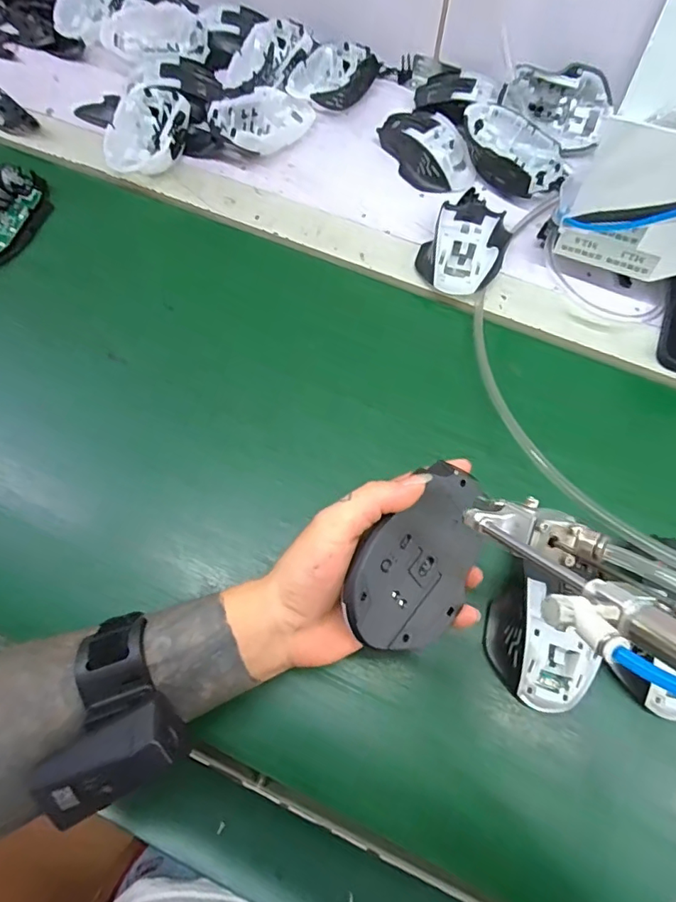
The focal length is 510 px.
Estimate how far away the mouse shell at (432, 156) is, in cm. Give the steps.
Edges: (381, 147), (467, 147)
Physical span ≈ 8.9 cm
Apparent span = 467 - 381 = 86 px
Distance from the camera = focal length × physical span / apparent span = 510 × 8.9 / 86 = 52.8 cm
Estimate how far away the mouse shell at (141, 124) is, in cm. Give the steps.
Edges: (145, 85), (145, 176)
Physical span ≈ 9.3 cm
Apparent span = 176 - 85 = 91 px
Distance from the camera = focal length × physical span / apparent span = 510 × 9.3 / 91 = 52.1 cm
